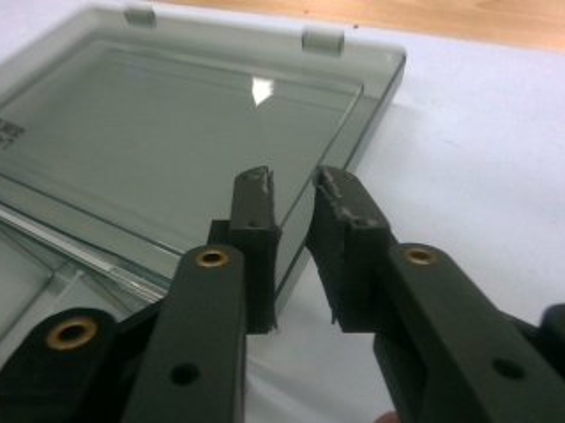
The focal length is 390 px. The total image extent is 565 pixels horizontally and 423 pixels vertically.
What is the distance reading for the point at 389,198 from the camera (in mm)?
158

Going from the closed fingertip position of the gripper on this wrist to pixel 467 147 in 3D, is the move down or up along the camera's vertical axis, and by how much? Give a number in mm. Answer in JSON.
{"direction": "up", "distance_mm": 34}

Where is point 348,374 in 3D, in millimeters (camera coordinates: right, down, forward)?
(21, 51, 121)

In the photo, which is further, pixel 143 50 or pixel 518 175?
pixel 143 50

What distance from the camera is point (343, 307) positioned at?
83mm

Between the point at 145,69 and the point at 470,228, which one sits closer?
the point at 470,228

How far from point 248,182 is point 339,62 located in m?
0.139

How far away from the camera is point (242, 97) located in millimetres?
202

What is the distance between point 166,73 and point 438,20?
18.3 centimetres

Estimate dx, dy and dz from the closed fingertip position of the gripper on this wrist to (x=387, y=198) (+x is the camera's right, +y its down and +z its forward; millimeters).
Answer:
(39, -12, 45)

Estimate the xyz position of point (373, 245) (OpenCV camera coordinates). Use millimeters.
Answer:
(19, 7, 80)

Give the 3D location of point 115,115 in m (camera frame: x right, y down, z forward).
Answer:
(-0.091, -0.052, 0.205)

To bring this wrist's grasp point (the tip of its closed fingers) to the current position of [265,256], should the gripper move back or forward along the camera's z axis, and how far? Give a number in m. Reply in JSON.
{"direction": "back", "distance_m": 0.033}

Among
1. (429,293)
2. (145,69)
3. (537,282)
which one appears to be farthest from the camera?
(145,69)

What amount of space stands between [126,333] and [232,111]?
0.152 metres

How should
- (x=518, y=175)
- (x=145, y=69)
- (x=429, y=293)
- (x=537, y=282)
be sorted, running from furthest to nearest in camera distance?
(x=145, y=69), (x=518, y=175), (x=537, y=282), (x=429, y=293)

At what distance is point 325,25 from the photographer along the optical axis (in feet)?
0.772

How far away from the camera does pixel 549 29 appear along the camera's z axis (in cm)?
24.1

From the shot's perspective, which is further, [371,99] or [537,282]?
[371,99]

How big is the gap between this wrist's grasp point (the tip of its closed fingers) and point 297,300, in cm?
3.5

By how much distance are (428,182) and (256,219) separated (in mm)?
103

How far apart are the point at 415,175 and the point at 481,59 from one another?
87 millimetres

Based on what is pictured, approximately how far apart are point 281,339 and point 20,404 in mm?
92

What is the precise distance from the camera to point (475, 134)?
0.172 metres

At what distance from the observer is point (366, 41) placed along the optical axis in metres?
0.218

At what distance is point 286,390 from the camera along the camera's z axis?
0.120m

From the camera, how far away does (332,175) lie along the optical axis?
10.3 cm
